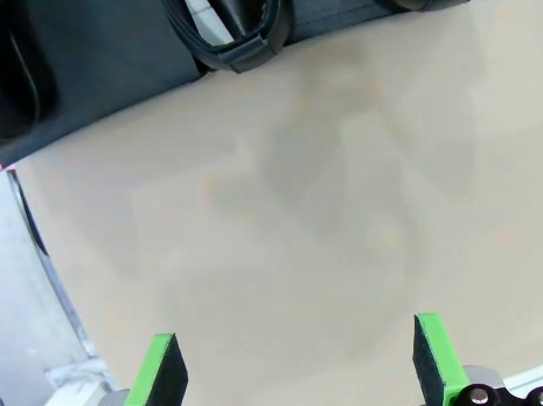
Operator: What depth would a depth sensor at the camera report for point x=197, y=226?
A: 808mm
B: 191mm
C: 392mm
D: 93mm
Robot: C
Operator: Tell me the distance from the camera to point x=104, y=145.
A: 691mm
B: 214mm
C: 384mm
D: 119mm
Robot: C
Operator: Tell me the distance from the camera to point x=276, y=368.
A: 612mm
B: 1298mm
C: 421mm
D: 892mm
Robot: C
Operator: Tell me how far into the scene point x=410, y=20 sits, measured from the camera.
A: 101mm
B: 181mm
C: 323mm
Robot: C
Operator: Estimate the true distance between point x=104, y=145 and point x=404, y=356.
A: 364mm
B: 736mm
C: 518mm
D: 256mm
Robot: A
